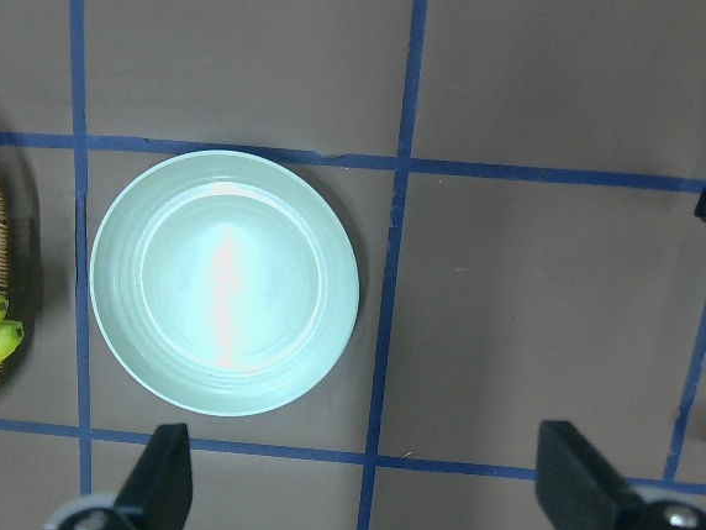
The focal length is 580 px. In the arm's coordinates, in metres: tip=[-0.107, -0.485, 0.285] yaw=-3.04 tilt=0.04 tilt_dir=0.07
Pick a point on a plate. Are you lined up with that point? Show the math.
Plate: at (225, 268)
Going straight down, the gripper lands at: (357, 272)
Gap right in the picture ≈ -0.100 m
Gap up in the picture ≈ 0.001 m
Picture right, in the arm's axes = (cos(yaw), sin(yaw)) = (cos(-3.04), sin(-3.04)) = (-0.995, -0.101)
Picture up, in the arm's axes = (-sin(yaw), cos(yaw)) = (0.101, -0.995)
Move = gap right · picture right + gap up · picture up = -0.100 · (-0.995, -0.101) + 0.001 · (0.101, -0.995) = (0.100, 0.009) m
New position = tip + move = (-0.107, -0.485) + (0.100, 0.009) = (-0.007, -0.476) m
Length of the move = √(0.100² + 0.009²) = 0.100 m
Lined up (within 0.02 m)? 0.100 ≥ 0.02, so no
